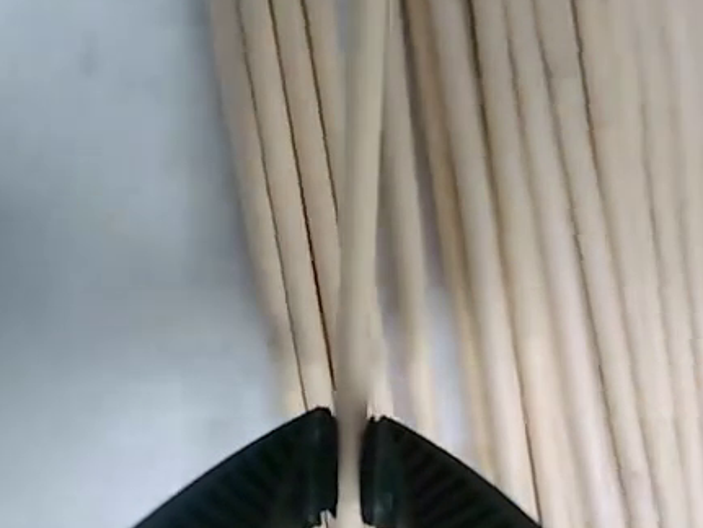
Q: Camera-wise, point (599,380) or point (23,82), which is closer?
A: point (23,82)
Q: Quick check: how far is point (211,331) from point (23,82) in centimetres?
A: 5.6
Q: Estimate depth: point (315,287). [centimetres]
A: 14.9
